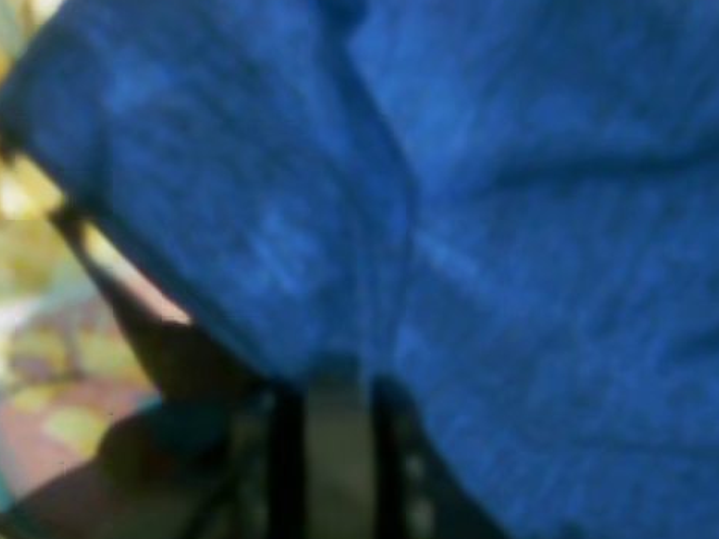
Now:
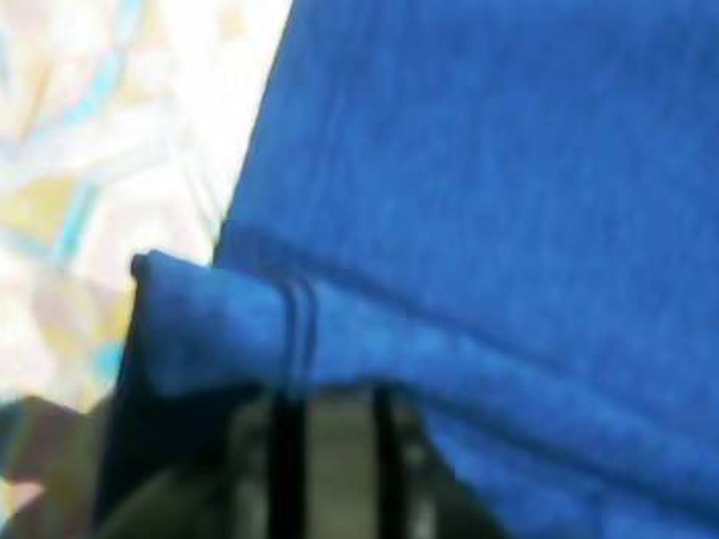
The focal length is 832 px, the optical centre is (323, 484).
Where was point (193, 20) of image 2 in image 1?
out of view
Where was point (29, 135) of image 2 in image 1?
out of view
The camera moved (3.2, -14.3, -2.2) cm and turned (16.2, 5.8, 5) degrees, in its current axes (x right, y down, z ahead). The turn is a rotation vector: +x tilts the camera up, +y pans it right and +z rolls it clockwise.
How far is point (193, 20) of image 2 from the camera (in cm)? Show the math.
Same point in image 1: out of view, so can't triangulate
Estimated depth ≈ 18.7 cm
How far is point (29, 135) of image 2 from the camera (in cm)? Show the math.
Same point in image 1: out of view, so can't triangulate
Estimated depth ≈ 17.2 cm
